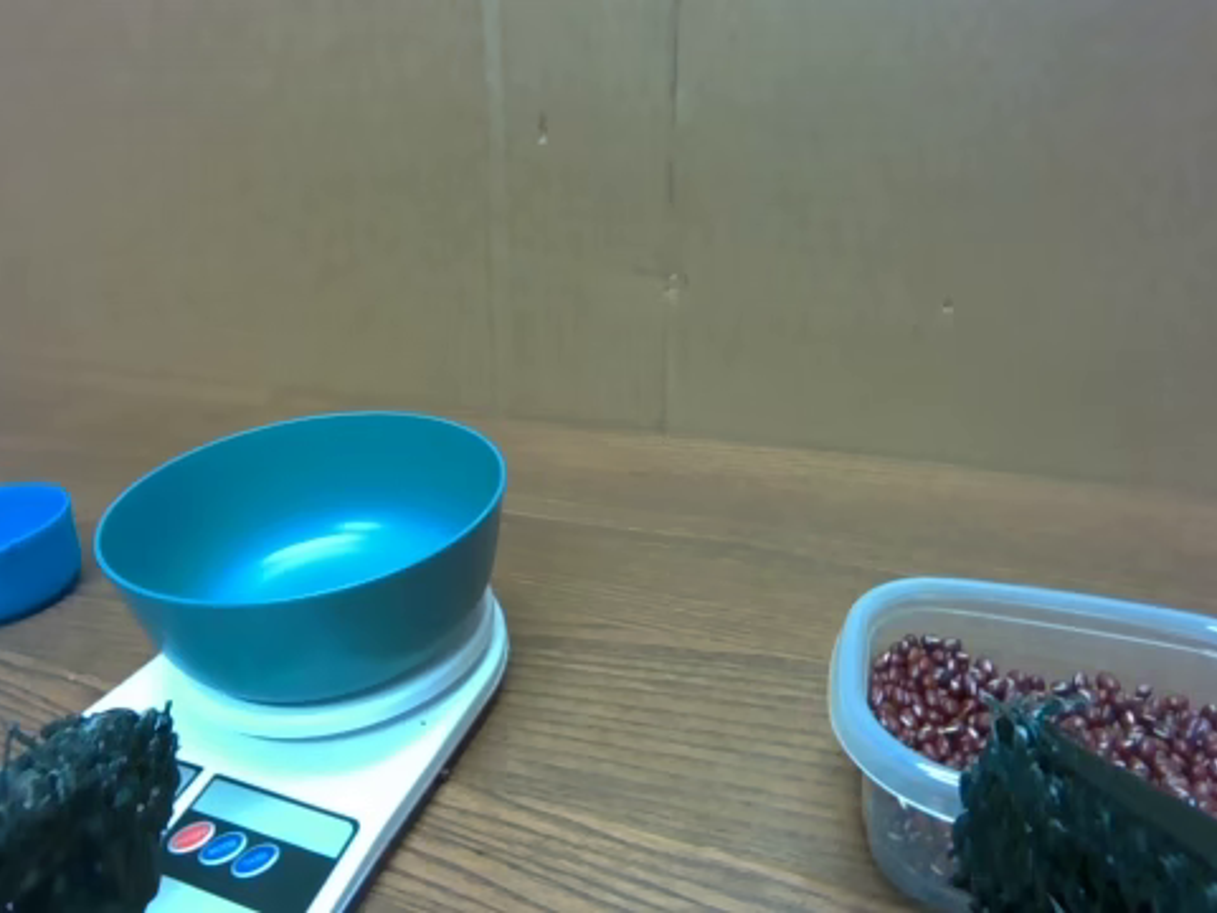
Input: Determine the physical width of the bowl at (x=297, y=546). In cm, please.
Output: roughly 13.5 centimeters
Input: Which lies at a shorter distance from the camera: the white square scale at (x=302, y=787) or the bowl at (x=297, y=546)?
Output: the white square scale
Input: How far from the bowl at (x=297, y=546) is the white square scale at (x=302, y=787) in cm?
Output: roughly 14.4 centimeters
